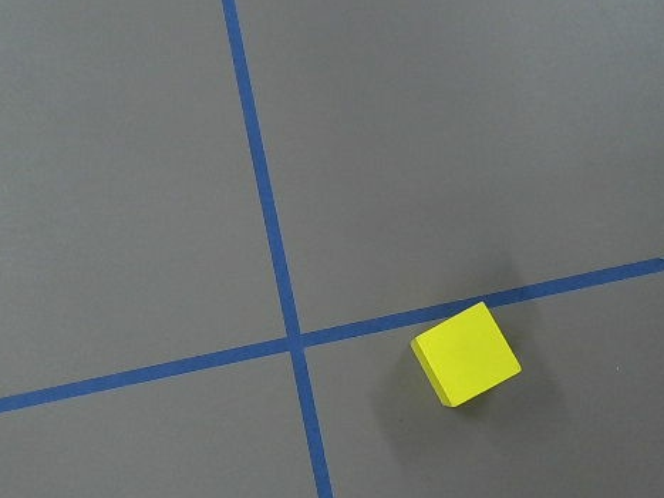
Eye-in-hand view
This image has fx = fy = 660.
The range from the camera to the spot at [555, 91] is 507 millimetres.
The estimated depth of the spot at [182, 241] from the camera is 493 millimetres.
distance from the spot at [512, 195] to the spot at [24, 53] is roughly 399 millimetres
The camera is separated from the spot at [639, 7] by 519 millimetres.
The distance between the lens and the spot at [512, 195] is 491 millimetres.
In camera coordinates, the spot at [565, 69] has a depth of 511 millimetres.
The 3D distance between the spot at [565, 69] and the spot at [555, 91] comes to 21 millimetres.
